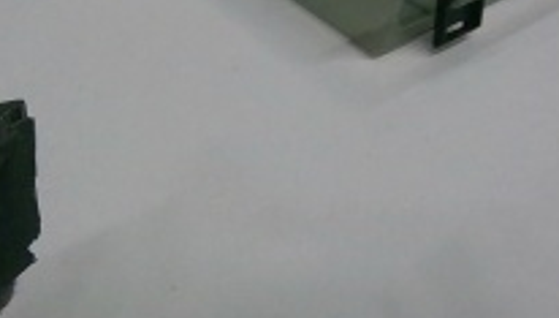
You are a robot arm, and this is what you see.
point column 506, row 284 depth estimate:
16.7 cm
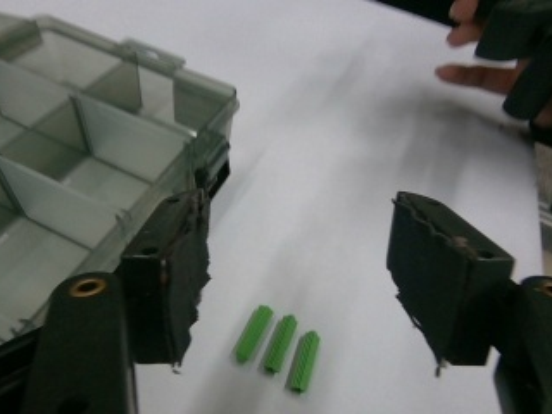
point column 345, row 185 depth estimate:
22.8 cm
